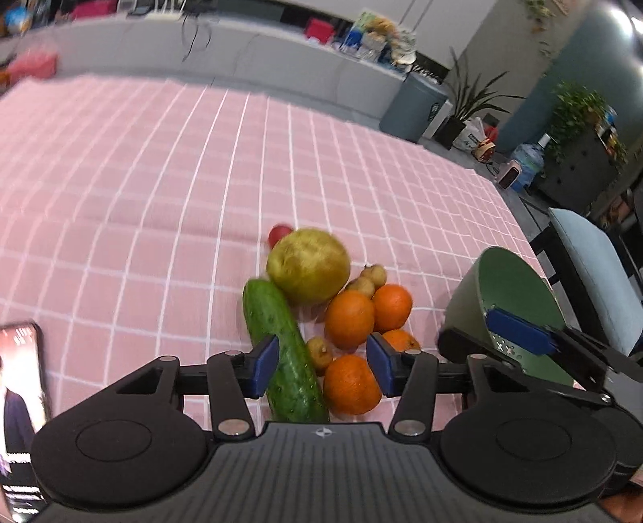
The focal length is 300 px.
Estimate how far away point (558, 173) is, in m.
2.000
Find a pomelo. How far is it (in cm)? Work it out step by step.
Pixel: (308, 265)
Opposite edges: (284, 236), (334, 295)
Size in the image = √((334 − 284)² + (295 − 236)²) = 77 px
True size ≈ 5.8 cm
Distance from the camera = focal length × true size / size in the image = 300 × 5.8 / 77 = 22.6 cm
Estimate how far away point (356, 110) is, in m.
1.574
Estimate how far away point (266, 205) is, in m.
0.309
